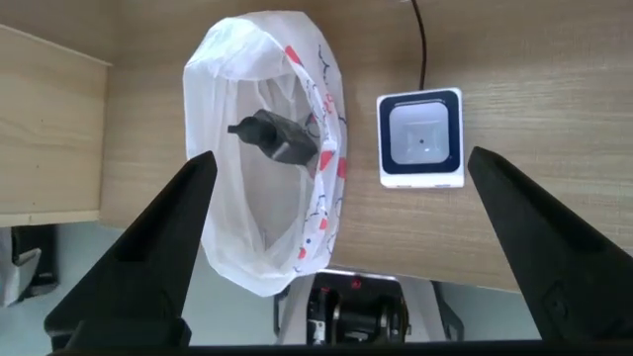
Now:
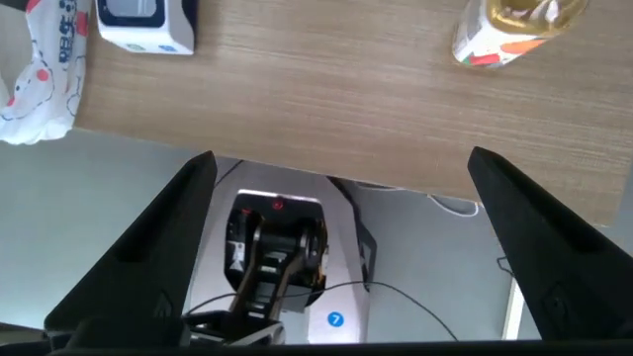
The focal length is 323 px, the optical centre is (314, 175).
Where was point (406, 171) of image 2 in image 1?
out of view
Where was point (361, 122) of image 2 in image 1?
out of view
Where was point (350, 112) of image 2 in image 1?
out of view
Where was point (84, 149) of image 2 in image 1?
hidden
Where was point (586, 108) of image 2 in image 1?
out of view
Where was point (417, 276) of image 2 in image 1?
out of view
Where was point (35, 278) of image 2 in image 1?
out of view
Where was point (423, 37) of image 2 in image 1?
out of view
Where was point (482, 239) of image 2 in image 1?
out of view
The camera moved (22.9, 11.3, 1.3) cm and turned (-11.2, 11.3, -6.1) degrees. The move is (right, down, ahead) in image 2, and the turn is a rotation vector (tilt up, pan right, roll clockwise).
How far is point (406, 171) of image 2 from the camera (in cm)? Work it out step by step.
Match in image 1: out of view, so can't triangulate
Depth by eye ≈ 35.8 cm
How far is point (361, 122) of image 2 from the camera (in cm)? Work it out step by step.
Match in image 1: out of view, so can't triangulate
Depth by eye ≈ 36.3 cm
